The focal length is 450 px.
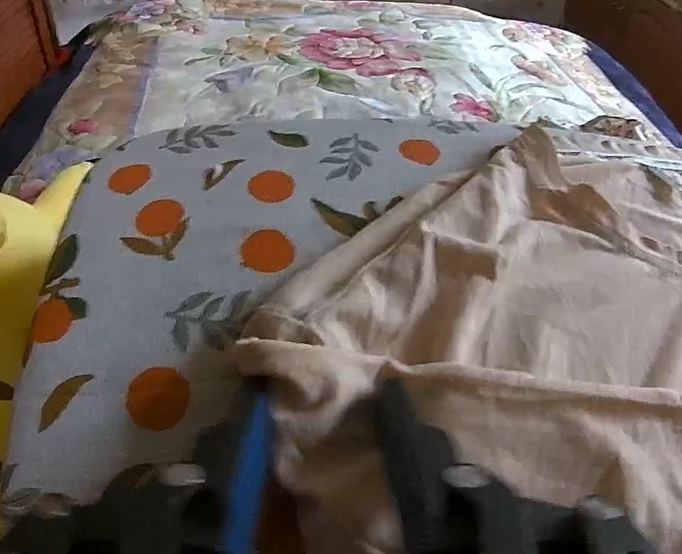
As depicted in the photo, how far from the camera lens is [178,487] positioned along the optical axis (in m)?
0.071

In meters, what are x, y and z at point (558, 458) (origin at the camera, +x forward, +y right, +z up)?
(0.112, 0.063, -0.052)

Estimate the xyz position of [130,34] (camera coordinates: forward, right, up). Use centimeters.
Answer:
(80.4, -45.4, 53.2)

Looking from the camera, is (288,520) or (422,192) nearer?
(288,520)

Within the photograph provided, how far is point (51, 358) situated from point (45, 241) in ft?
0.791

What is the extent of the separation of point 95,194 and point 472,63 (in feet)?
3.062

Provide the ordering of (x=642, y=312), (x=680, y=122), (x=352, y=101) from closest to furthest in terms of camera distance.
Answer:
(x=642, y=312) < (x=352, y=101) < (x=680, y=122)

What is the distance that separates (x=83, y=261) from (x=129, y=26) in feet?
3.148

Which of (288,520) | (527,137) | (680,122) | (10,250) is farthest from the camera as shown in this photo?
(680,122)

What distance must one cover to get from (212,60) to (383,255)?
2.625 feet

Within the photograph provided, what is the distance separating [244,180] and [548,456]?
0.506 feet

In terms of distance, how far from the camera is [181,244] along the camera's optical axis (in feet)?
0.524

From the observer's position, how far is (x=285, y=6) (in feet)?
3.297

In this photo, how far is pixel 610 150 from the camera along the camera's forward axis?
23.5 centimetres

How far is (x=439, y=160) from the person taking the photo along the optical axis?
8.08 inches

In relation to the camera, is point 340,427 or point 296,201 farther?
point 296,201

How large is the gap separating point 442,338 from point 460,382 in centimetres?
1.7

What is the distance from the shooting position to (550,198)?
0.187 metres

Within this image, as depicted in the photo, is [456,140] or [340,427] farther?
[456,140]

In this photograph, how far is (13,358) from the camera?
22.8cm

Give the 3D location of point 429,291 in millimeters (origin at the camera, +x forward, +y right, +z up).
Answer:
(144, 29, -5)

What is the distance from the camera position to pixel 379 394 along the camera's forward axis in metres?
0.113

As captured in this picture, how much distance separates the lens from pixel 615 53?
4.807 feet
